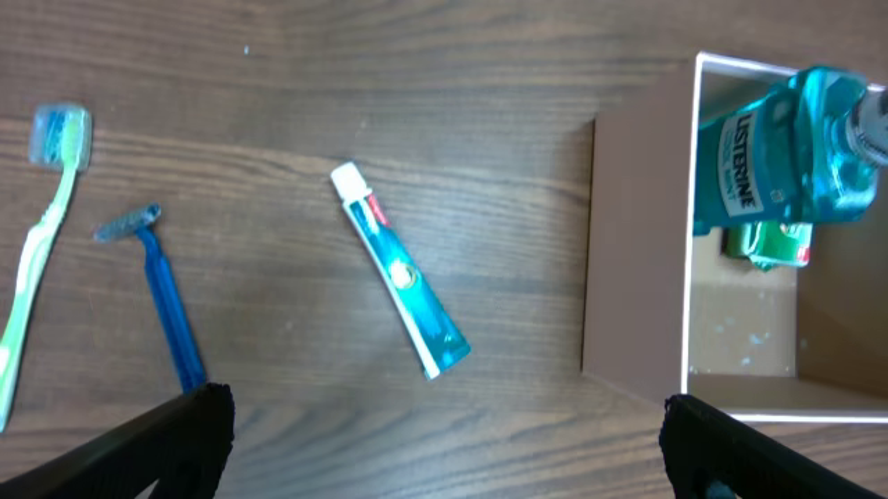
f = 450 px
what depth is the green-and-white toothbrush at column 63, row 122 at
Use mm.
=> 250 mm.
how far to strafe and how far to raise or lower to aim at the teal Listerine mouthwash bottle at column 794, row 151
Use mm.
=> Right by 166 mm / up by 21 mm.
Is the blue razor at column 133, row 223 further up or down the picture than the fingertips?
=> Up.
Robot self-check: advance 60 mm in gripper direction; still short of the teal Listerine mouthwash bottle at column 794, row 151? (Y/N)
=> Y.
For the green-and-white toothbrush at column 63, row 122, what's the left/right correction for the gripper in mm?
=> Left by 214 mm.
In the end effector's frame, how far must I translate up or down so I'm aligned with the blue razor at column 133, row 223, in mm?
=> Down by 27 mm.
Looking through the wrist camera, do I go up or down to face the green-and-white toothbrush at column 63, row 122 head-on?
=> Up.
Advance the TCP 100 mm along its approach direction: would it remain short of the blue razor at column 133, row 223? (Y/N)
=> Y.
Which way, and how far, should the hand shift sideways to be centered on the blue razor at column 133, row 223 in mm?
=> Left by 179 mm.
